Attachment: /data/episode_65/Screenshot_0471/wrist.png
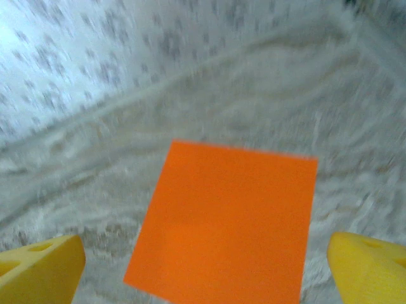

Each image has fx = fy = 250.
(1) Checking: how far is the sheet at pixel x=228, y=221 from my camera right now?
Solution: 28.9 cm
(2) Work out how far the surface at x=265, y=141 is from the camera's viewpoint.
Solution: 31.9 cm
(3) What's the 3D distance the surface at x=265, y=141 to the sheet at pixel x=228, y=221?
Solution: 11.2 cm
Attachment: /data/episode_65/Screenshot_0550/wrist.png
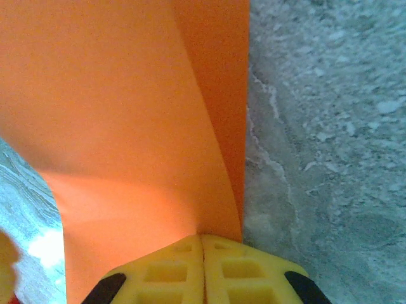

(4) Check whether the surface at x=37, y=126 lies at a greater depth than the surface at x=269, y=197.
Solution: Yes
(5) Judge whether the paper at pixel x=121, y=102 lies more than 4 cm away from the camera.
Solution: Yes
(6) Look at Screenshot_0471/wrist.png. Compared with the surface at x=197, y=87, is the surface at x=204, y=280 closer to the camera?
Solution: Yes
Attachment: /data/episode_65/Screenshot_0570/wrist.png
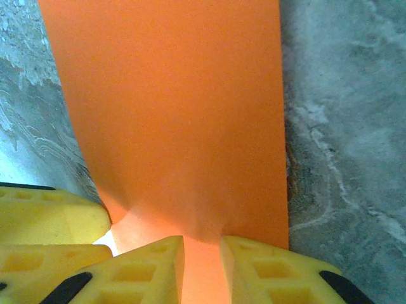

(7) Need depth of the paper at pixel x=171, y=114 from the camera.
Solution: 8.3 cm
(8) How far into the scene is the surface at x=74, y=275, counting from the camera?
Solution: 6.3 cm
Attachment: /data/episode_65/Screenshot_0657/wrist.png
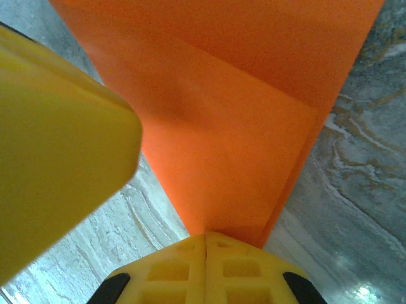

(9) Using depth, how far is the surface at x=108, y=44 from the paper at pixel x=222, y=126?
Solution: 5.3 cm
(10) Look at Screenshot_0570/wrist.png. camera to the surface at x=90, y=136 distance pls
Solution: 11.4 cm
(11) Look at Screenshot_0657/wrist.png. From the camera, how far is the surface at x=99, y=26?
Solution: 8.8 cm
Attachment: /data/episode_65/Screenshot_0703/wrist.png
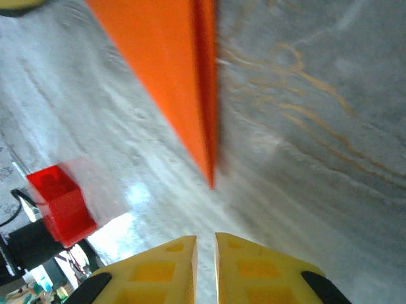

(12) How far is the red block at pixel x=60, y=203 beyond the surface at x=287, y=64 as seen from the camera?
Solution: 17.3 cm
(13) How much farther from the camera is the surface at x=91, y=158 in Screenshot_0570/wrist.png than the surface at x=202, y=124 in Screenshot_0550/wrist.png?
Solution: 5.1 cm
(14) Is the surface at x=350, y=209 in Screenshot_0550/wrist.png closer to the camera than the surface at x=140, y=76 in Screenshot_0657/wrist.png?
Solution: Yes
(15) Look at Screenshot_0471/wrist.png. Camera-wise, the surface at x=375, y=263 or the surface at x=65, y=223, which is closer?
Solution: The surface at x=375, y=263
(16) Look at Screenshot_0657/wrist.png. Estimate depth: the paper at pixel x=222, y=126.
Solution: 7.7 cm
